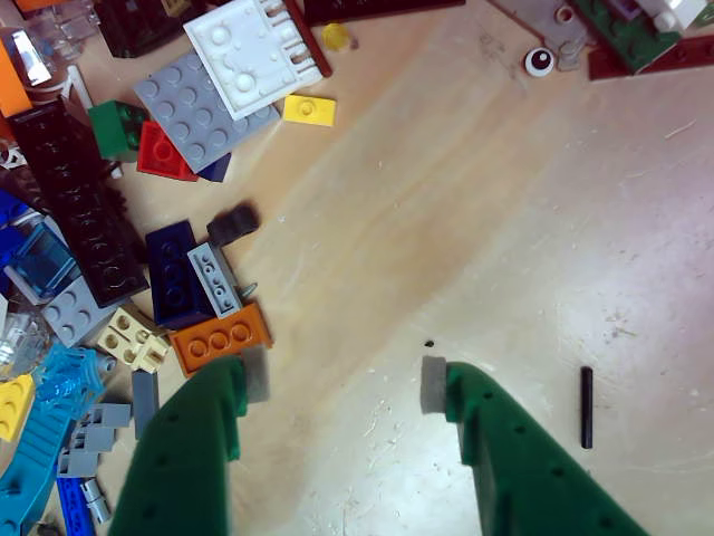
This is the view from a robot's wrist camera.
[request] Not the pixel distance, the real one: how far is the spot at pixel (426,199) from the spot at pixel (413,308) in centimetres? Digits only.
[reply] 4.8
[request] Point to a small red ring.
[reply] not in this picture
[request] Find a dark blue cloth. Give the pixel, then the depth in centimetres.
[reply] can't see any dark blue cloth
